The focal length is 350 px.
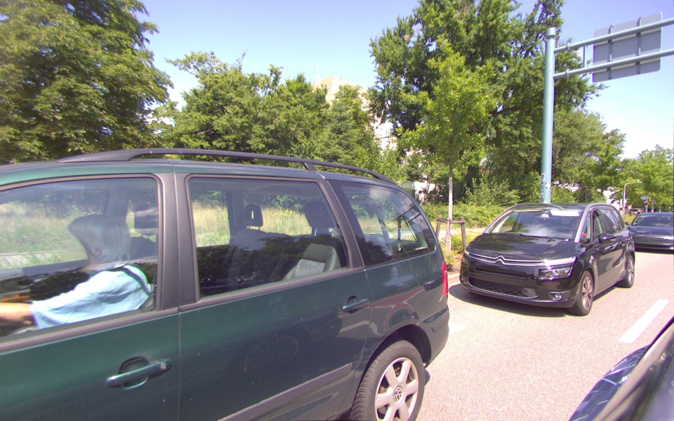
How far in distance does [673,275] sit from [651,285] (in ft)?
5.52

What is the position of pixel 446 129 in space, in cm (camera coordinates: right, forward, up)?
(273, 833, 178)

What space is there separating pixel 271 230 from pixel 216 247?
2.19 ft

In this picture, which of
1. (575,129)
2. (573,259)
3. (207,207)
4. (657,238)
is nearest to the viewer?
(207,207)

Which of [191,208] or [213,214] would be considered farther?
[213,214]

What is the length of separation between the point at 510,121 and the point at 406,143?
1715cm

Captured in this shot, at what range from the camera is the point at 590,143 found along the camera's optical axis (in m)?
34.6

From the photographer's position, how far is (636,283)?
698 centimetres

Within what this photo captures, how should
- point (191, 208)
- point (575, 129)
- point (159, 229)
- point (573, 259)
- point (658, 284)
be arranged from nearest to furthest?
point (191, 208)
point (159, 229)
point (573, 259)
point (658, 284)
point (575, 129)

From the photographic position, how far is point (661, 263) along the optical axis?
9637mm

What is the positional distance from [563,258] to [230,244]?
4460mm

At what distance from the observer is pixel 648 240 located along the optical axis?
12.4m

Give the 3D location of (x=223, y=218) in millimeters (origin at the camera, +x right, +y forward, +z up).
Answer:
(-514, 1644, -56)

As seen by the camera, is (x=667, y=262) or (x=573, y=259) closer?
(x=573, y=259)

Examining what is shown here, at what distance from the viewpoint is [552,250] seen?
16.2 ft

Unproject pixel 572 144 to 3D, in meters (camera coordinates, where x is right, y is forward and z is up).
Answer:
(21.76, 31.58, 5.38)

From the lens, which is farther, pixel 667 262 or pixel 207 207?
pixel 667 262

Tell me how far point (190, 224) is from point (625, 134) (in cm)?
4532

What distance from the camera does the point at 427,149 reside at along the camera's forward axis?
8.88 meters

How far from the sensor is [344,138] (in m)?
20.6

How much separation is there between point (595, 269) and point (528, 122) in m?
21.4

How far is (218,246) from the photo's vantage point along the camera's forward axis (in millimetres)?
3094

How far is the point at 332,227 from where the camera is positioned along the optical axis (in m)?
3.78
